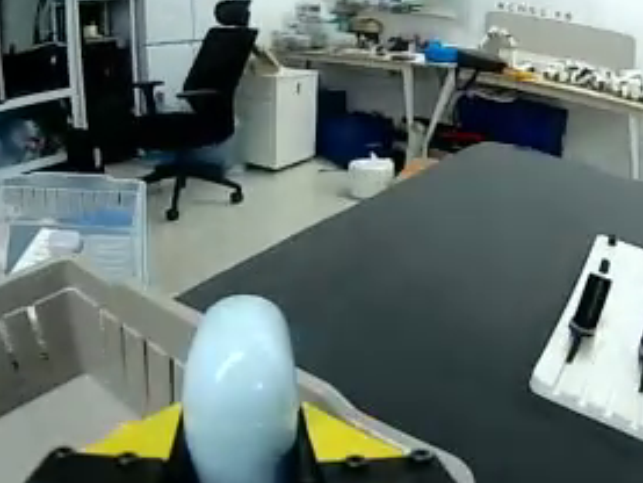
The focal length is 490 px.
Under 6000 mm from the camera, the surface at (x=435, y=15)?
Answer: Yes
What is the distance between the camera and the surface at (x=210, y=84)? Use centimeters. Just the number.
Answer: 242.3
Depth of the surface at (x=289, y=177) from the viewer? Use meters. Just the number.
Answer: 2.994
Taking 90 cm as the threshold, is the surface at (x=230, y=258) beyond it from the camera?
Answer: Yes
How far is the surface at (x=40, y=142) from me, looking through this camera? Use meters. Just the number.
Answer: 2.700
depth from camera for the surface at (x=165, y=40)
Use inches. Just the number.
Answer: 119.4
